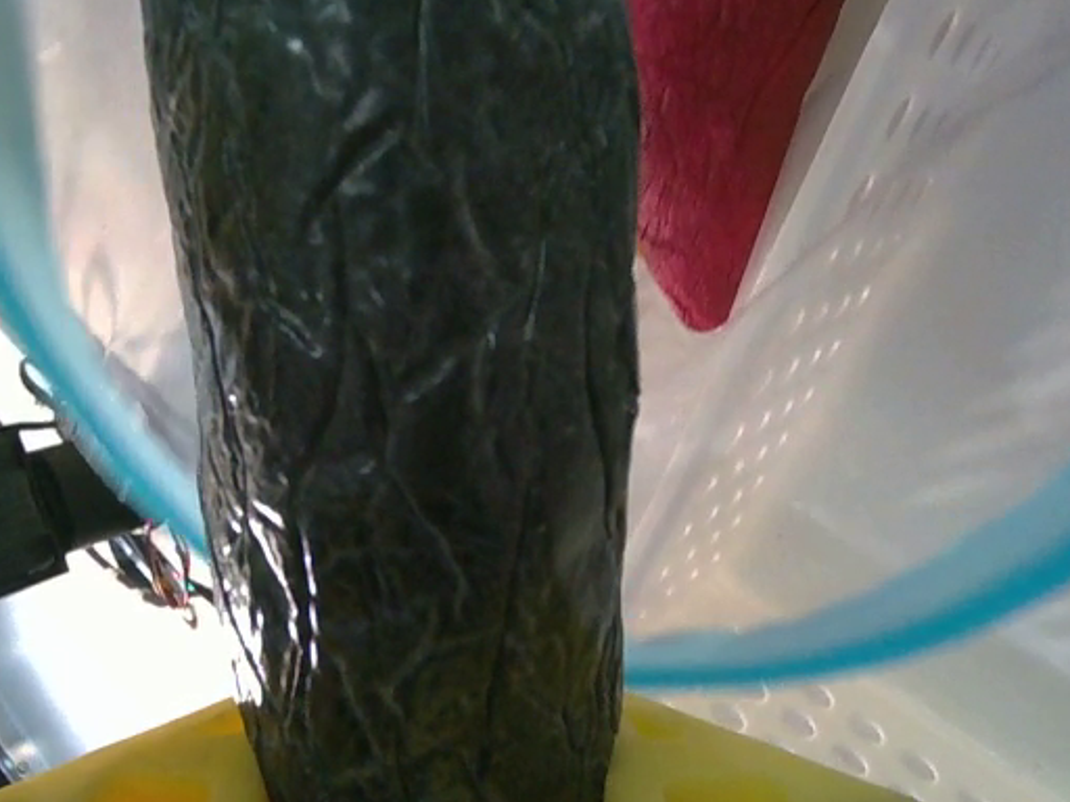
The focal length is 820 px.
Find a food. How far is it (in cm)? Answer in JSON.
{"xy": [398, 99], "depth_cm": 5.0}
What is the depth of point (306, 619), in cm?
6.1
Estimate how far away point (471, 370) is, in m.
0.056
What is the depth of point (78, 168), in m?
0.463
